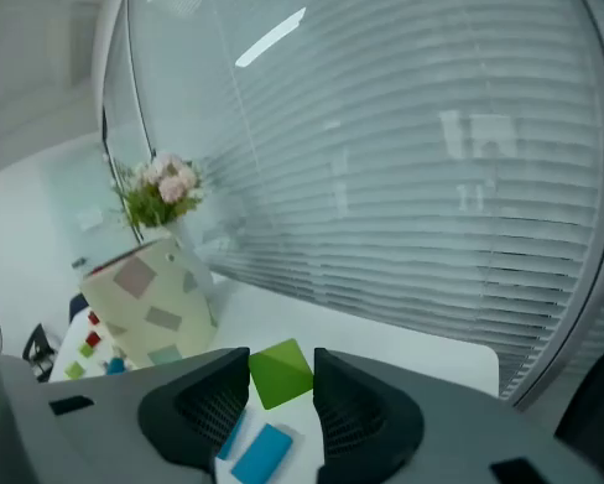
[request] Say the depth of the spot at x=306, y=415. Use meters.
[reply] 0.15 m
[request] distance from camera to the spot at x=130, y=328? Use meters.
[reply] 0.18 m
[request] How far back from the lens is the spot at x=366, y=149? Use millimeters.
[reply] 235 mm
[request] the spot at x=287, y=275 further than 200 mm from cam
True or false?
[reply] True
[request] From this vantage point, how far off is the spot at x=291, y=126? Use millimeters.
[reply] 280 mm
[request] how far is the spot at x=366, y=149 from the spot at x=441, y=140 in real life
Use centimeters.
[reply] 9 cm
